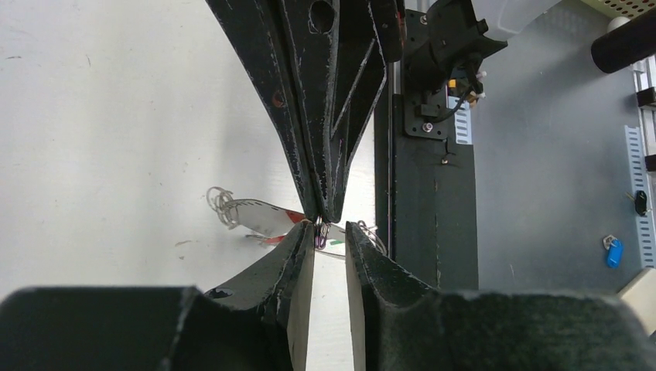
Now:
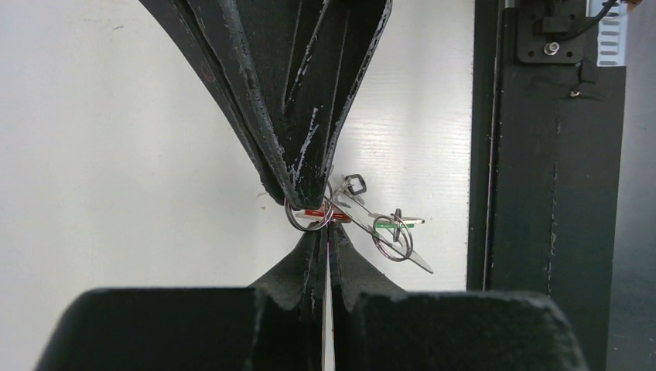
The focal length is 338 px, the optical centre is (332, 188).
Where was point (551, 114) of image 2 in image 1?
[430, 175]
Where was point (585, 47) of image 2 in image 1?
[448, 129]
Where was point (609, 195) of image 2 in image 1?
[472, 239]
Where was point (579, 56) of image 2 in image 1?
[445, 135]
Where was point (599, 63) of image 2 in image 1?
[457, 141]
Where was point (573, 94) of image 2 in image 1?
[443, 162]
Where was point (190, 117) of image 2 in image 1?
[98, 160]
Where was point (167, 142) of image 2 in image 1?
[64, 185]
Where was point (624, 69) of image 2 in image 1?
[472, 146]
